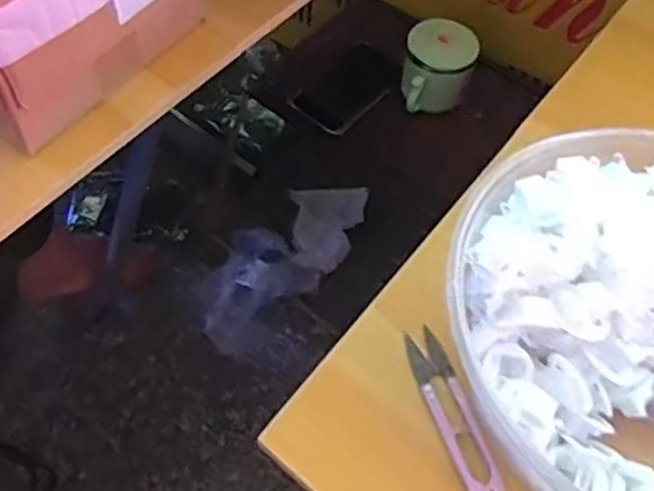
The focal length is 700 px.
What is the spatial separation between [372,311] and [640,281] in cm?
15.6

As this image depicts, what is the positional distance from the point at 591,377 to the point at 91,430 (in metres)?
0.713

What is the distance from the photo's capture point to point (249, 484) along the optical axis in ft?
3.086

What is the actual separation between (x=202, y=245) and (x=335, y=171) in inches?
9.43

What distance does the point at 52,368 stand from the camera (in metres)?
0.965

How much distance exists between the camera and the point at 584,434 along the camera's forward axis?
424 millimetres

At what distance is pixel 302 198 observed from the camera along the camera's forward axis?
43.75 inches

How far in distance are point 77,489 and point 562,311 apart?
0.717 metres

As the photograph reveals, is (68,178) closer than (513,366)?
No

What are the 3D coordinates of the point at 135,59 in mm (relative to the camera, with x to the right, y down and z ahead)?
(-156, -150, 534)

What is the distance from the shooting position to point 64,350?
97.8 cm

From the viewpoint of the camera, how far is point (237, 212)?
1091 millimetres

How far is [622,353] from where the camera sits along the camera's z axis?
1.349 ft

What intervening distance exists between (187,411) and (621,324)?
2.329ft

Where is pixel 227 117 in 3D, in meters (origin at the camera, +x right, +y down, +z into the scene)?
(-0.174, -0.220, 1.163)

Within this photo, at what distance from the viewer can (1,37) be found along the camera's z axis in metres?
0.407

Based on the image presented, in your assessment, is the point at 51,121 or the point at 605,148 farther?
the point at 51,121

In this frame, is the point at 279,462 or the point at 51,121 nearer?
the point at 279,462

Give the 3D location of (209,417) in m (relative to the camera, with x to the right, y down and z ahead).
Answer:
(-0.165, 0.228, 0.978)

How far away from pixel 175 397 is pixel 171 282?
0.164 metres

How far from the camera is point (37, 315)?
984mm
